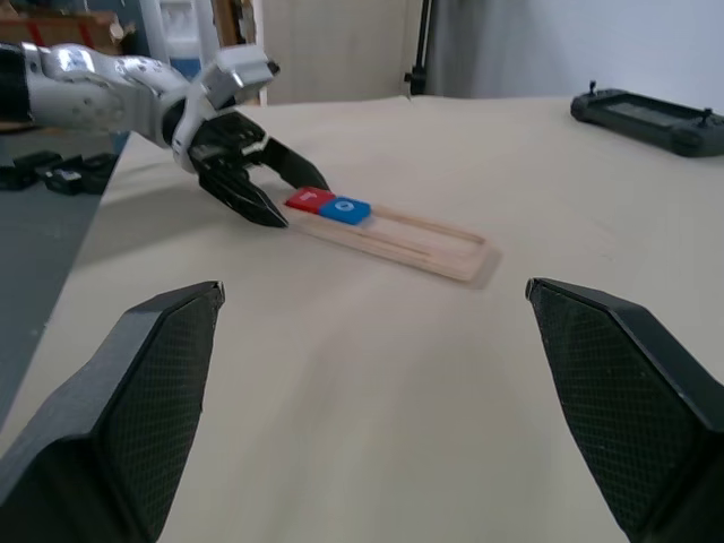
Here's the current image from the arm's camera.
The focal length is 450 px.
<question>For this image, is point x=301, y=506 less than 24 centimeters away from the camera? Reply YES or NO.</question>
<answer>YES</answer>
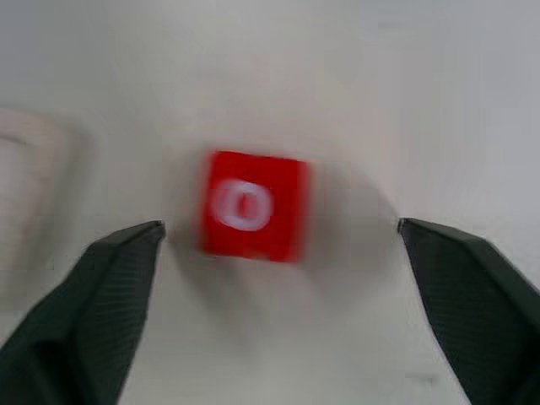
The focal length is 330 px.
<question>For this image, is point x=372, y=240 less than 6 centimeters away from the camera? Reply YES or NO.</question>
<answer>NO</answer>
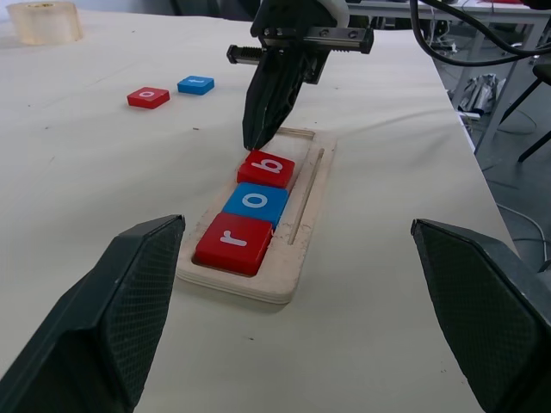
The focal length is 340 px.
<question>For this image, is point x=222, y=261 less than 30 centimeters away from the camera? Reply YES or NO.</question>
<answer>YES</answer>
